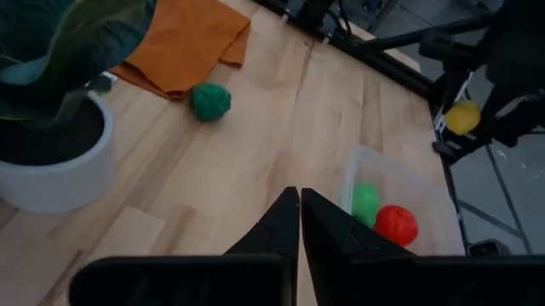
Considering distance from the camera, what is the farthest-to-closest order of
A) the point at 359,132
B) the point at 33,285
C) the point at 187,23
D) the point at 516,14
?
the point at 359,132 → the point at 187,23 → the point at 516,14 → the point at 33,285

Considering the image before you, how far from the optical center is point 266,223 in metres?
0.074

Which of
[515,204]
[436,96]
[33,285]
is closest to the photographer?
[33,285]

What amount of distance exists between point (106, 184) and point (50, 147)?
2.72 inches

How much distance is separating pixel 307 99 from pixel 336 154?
11.6cm

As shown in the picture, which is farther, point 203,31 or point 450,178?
point 450,178

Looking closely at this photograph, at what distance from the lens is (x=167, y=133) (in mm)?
338

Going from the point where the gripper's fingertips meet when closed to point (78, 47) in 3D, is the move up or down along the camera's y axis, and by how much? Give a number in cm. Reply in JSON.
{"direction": "up", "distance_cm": 7.3}

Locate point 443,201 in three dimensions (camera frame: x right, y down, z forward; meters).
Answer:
(0.235, 0.064, 0.381)

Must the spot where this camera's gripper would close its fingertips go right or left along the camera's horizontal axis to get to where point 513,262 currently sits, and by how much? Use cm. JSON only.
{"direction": "right", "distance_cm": 2.0}

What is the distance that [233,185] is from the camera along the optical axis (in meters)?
0.335

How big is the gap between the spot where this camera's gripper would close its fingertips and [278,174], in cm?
26.2

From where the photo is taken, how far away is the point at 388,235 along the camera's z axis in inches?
13.86

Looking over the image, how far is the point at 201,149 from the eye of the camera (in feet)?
1.133

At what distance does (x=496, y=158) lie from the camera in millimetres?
2596

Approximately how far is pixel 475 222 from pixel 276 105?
6.957 feet

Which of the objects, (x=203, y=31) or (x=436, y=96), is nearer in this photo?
(x=203, y=31)

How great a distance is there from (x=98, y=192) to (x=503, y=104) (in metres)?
0.480

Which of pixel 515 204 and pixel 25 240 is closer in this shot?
pixel 25 240

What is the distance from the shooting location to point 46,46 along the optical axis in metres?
0.168

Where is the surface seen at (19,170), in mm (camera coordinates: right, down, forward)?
(-177, 10, 189)

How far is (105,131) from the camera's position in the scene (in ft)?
0.751

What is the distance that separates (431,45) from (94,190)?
39.9 centimetres

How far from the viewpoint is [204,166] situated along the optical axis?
1.093 feet

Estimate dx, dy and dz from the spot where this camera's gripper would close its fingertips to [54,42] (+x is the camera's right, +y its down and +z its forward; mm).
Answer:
(-103, -67, 6)

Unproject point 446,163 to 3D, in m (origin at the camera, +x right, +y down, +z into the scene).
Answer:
(0.355, 0.015, 0.564)

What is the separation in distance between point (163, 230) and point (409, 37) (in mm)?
622
